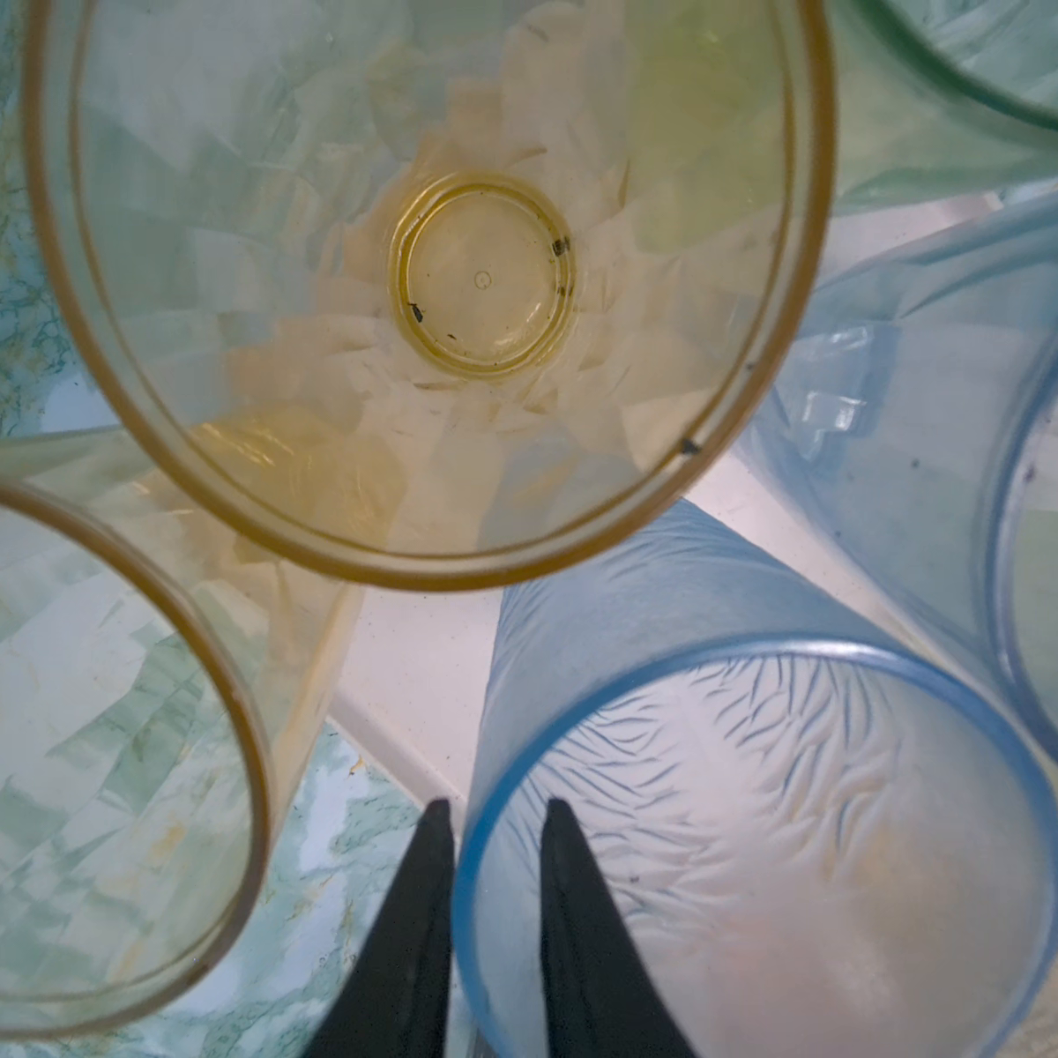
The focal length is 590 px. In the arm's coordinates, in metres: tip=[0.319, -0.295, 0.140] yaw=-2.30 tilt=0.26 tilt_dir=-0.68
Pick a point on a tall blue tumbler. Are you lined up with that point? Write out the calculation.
Tall blue tumbler: at (1030, 420)
Where the gripper would land: (484, 832)
Gap right in the picture ≈ 0.061 m
Gap up in the picture ≈ 0.062 m
Picture right, in the arm's axes = (cos(yaw), sin(yaw)) = (cos(-2.30), sin(-2.30)) = (-0.666, -0.746)
Picture up, in the arm's axes = (-sin(yaw), cos(yaw)) = (0.746, -0.666)
Move = gap right * picture right + gap up * picture up = 0.061 * (-0.666, -0.746) + 0.062 * (0.746, -0.666) = (0.006, -0.087) m
Goal = tip + move = (0.319, -0.295) + (0.006, -0.087) = (0.325, -0.382) m
Distance to move = sqrt(0.006^2 + (-0.087)^2) = 0.087 m
Lined up (within 0.02 m)? 0.087 >= 0.02, so no
